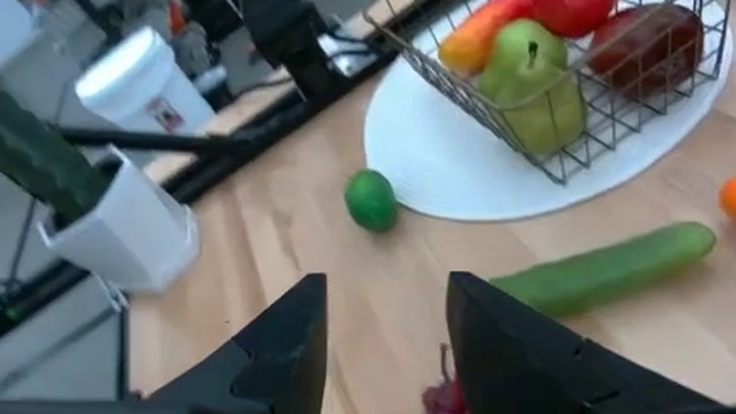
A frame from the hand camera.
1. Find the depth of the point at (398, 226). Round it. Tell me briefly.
The depth is 0.52m.
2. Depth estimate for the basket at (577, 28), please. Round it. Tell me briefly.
Around 0.48m.
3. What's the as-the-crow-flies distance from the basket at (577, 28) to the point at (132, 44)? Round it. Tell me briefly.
About 2.19m.
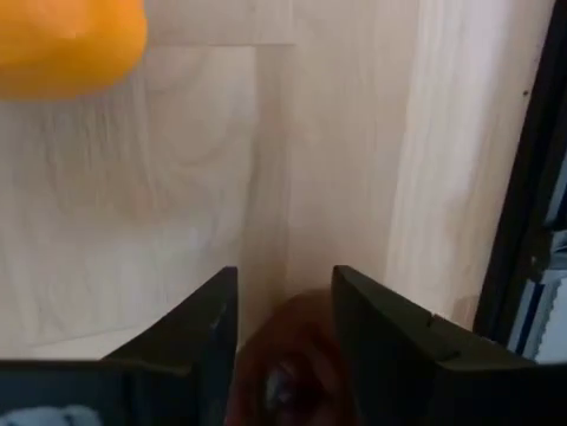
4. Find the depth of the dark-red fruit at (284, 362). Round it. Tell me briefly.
The depth is 0.14m.
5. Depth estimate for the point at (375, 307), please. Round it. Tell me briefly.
Around 0.08m.
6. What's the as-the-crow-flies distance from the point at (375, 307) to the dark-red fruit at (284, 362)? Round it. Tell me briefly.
About 0.07m.
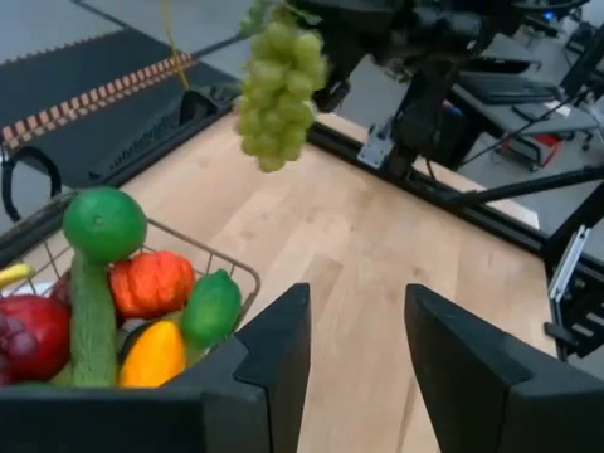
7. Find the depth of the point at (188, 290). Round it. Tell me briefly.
The depth is 0.39m.
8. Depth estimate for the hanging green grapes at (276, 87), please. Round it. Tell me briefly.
Around 0.27m.
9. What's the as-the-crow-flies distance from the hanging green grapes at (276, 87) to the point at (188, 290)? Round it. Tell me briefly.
About 0.22m.
